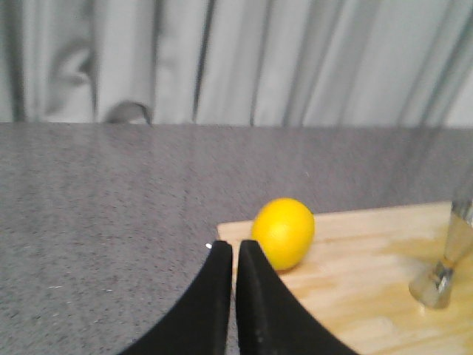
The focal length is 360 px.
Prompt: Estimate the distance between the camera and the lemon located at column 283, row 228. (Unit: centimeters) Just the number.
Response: 37.3

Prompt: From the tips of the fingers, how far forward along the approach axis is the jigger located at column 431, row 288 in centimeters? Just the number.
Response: 21.4

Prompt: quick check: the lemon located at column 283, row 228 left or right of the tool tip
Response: right

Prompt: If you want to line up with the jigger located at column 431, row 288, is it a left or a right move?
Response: right

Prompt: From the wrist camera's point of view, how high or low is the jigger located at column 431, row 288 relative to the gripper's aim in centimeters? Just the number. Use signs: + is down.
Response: 18.5

